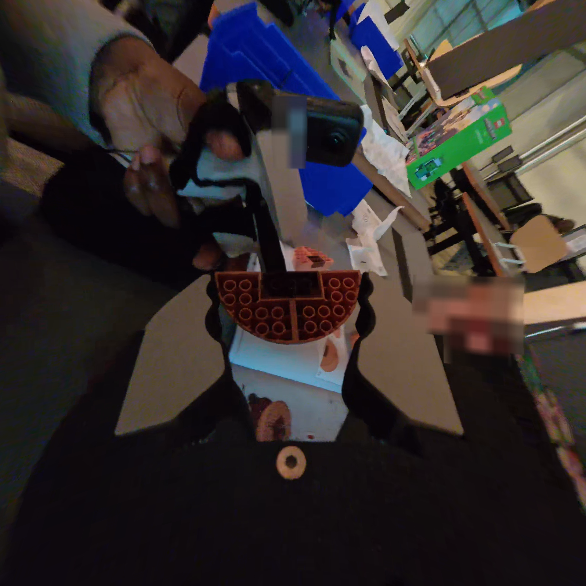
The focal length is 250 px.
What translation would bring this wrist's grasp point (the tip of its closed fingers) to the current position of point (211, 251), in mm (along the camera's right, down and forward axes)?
(-58, -20, 37)

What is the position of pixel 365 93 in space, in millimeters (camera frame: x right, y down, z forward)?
(273, -752, 927)

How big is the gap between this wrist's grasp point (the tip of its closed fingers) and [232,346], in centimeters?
14.0

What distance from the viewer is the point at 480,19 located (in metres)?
4.669

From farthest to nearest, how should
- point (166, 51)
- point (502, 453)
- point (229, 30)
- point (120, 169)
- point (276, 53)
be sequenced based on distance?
point (166, 51), point (276, 53), point (229, 30), point (120, 169), point (502, 453)

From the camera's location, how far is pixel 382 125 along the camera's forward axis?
0.881 meters

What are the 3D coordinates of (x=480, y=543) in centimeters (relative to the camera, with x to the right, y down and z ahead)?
(3.0, 4.0, 4.0)

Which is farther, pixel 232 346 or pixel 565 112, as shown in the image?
pixel 565 112

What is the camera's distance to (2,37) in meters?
0.172

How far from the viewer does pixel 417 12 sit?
4.758 meters

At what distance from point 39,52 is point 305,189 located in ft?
1.043

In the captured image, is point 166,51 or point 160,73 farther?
point 166,51

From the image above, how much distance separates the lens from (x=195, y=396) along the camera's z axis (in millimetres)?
65

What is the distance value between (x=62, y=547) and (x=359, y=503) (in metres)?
0.052

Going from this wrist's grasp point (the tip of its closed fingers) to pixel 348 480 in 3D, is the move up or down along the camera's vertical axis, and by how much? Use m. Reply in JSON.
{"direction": "down", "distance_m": 0.046}

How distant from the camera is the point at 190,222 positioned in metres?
0.179

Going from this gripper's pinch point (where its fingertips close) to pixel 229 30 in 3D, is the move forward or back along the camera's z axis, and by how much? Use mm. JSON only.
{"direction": "forward", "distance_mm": 184}

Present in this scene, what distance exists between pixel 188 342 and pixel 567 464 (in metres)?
0.280

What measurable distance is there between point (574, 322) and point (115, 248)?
1.636ft

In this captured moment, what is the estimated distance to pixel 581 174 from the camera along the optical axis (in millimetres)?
3953

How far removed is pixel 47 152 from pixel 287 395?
405 mm

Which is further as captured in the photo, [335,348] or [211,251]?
[335,348]

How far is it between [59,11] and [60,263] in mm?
173

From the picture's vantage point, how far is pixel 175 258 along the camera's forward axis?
0.811 feet

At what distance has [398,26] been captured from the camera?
489.5 cm

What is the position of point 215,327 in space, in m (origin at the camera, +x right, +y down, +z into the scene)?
(-0.031, 0.014, 0.098)

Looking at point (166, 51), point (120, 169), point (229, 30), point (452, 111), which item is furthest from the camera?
point (452, 111)
